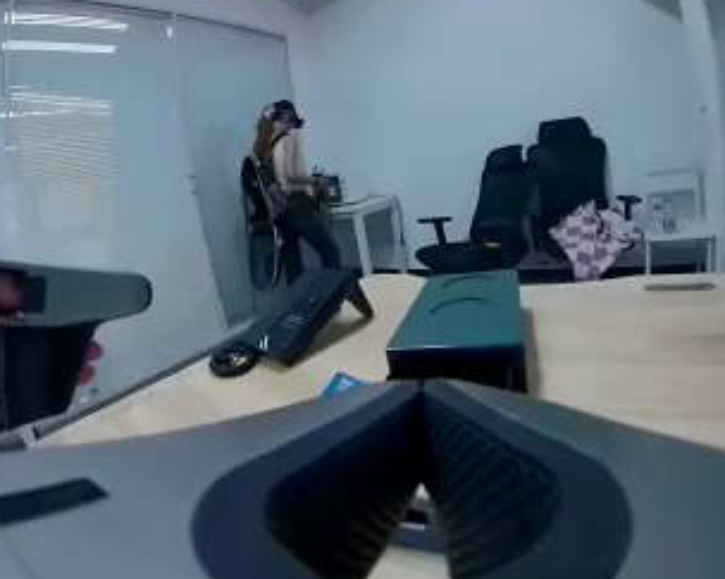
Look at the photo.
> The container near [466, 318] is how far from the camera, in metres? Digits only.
0.426
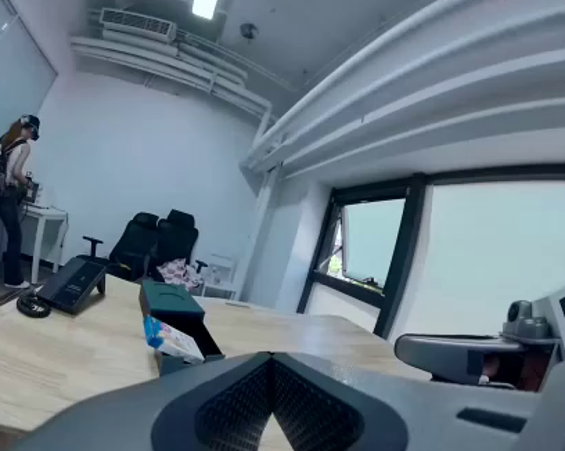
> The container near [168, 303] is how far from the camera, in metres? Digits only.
0.500
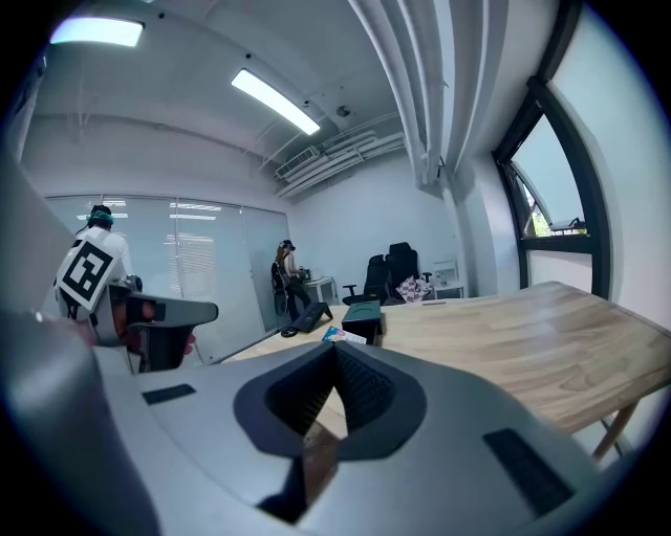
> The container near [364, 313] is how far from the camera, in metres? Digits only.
0.633
